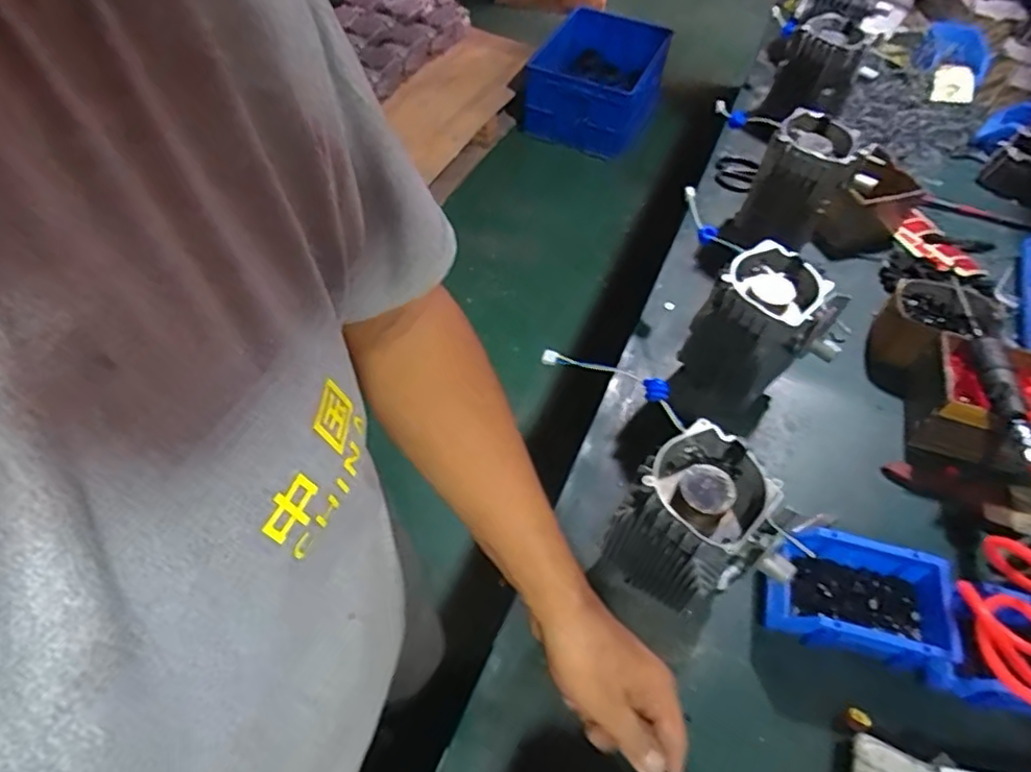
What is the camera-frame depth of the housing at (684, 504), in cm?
67.6
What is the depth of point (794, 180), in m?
0.971
